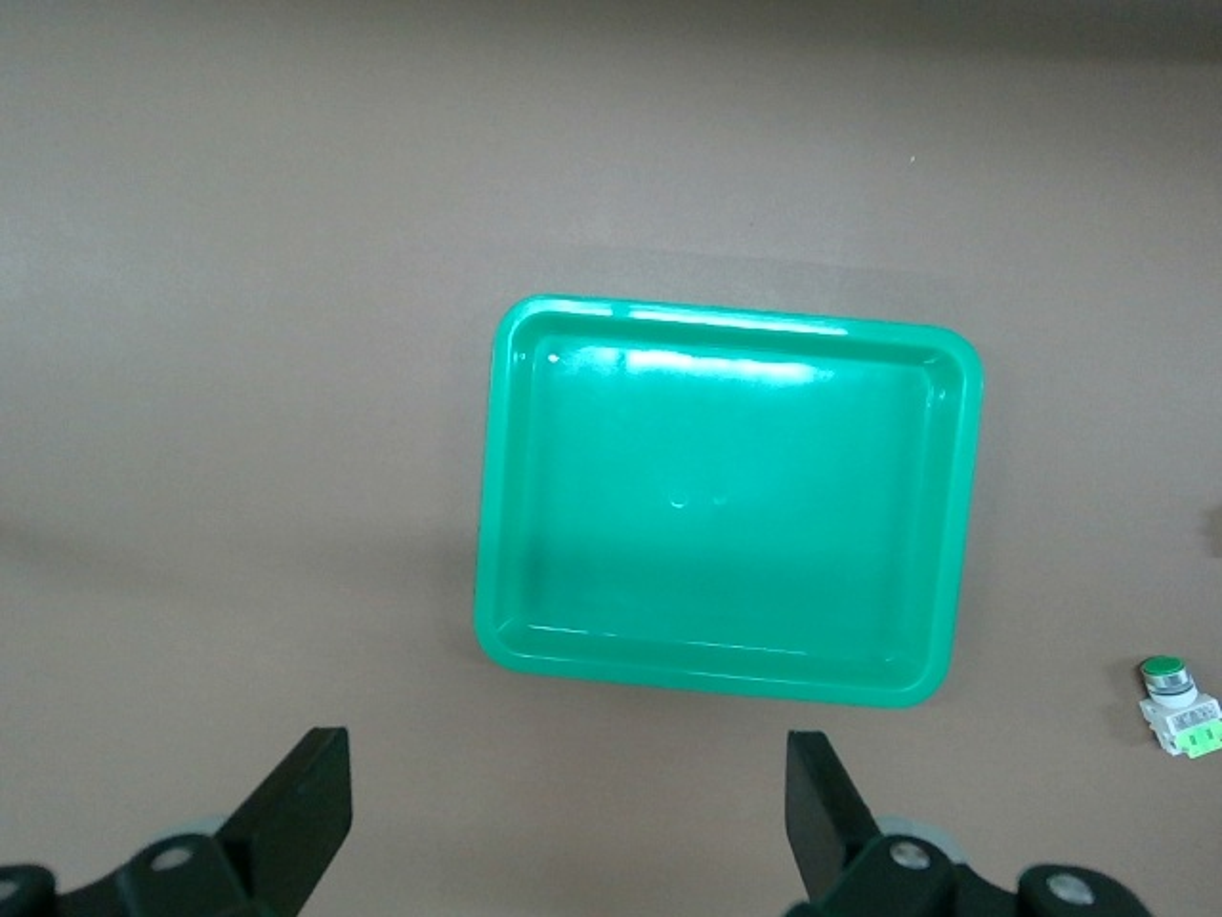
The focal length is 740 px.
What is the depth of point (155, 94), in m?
0.530
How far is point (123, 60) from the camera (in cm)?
52.9
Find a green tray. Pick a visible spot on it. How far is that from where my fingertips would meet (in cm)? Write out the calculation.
Where the fingertips would meet: at (570, 746), depth ≈ 16.4 cm
Green tray: at (728, 491), depth ≈ 53.4 cm
Forward = object depth − fingertip depth = 53.4 − 16.4 = 37.0 cm
Right of the fingertips ≈ 9.1 cm
Down from the fingertips ≈ -4.4 cm
Straight-line distance = √(forward² + right² + down²) = √(37.0² + 9.1² + (-4.4)²) = 38.4 cm
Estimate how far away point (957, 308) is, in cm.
51.9
